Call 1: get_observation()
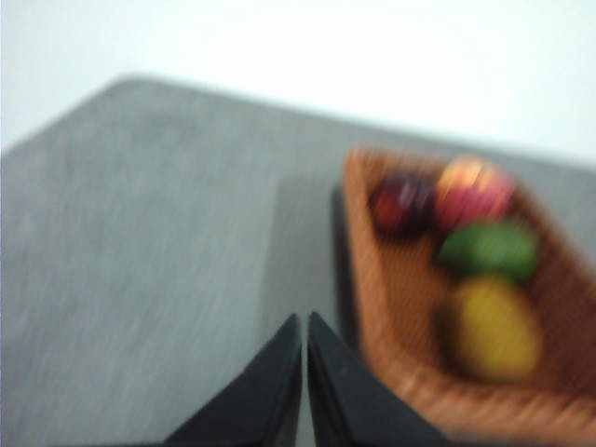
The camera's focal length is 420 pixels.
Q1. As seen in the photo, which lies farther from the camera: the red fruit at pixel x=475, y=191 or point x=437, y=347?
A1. The red fruit at pixel x=475, y=191.

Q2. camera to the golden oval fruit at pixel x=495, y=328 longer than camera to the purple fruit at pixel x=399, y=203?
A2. No.

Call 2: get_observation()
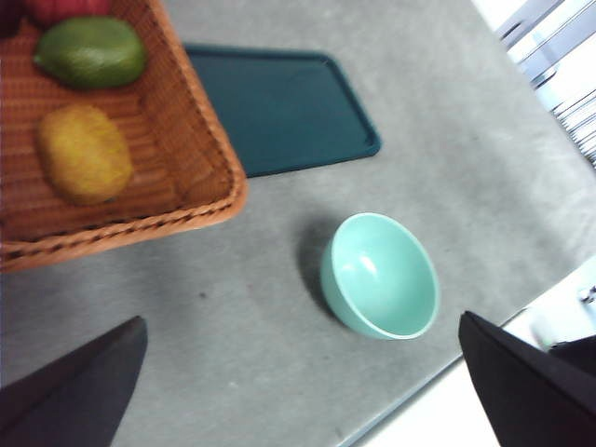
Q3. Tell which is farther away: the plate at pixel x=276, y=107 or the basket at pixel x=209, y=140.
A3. The plate.

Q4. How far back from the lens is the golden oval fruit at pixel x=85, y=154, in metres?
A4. 0.292 m.

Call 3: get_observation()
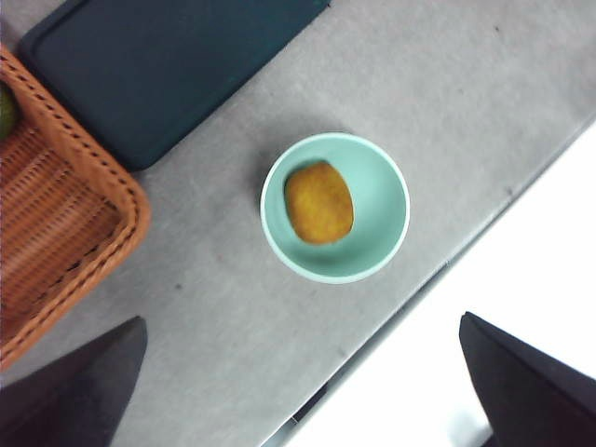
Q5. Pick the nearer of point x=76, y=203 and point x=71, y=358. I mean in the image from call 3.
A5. Point x=71, y=358.

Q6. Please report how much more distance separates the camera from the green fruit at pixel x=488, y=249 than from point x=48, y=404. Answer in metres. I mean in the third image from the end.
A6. 0.122 m.

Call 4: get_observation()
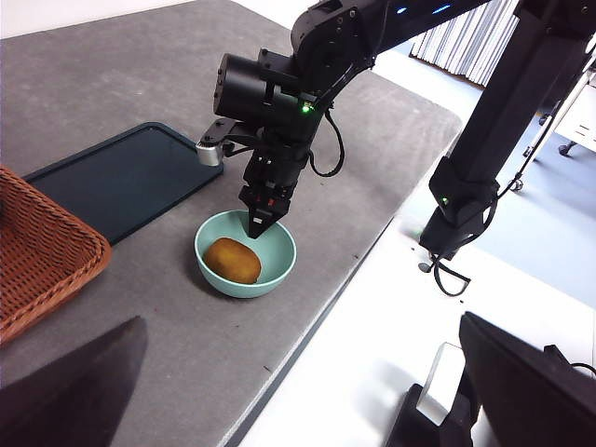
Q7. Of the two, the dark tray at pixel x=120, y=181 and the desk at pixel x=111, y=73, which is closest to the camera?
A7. The dark tray.

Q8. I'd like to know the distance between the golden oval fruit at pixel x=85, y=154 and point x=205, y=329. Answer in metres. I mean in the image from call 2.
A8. 0.155 m.

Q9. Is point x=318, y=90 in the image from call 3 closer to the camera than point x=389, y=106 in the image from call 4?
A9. Yes.

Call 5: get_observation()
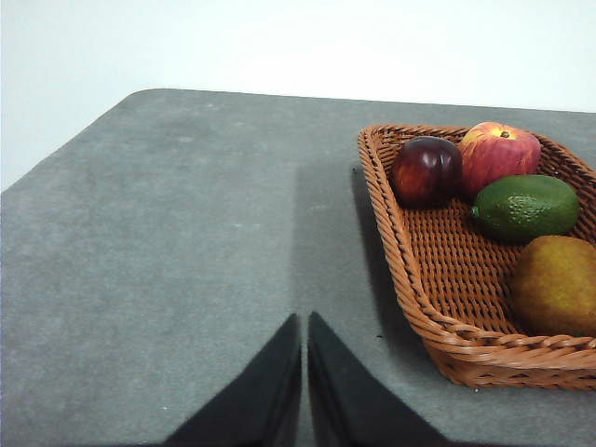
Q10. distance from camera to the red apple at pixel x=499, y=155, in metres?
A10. 0.362 m.

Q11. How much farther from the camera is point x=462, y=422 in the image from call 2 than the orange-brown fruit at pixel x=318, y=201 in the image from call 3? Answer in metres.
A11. 0.073 m.

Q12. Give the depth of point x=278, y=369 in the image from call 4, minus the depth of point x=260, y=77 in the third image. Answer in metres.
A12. 0.062 m.

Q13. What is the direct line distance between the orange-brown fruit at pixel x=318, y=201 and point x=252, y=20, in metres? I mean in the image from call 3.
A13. 0.191 m.

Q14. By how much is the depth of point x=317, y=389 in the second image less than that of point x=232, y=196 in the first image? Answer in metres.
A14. 0.082 m.

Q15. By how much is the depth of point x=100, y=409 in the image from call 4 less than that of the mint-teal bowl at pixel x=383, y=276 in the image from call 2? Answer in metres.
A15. 0.338 m.

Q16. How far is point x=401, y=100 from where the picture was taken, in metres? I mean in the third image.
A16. 0.407 m.

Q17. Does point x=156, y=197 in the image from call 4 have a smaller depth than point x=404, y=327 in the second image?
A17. No.

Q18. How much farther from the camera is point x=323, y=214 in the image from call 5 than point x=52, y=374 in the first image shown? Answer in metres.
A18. 0.157 m.

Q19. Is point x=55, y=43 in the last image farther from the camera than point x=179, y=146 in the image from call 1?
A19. Yes.

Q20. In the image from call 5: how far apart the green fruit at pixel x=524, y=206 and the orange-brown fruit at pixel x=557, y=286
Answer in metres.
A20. 0.094 m.

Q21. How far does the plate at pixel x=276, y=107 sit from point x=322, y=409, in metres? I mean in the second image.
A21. 0.319 m.

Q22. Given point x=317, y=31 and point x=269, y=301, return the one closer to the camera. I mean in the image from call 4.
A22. Point x=317, y=31.

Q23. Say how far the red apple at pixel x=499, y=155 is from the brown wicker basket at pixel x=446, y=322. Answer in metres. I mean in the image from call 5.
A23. 0.218 m.

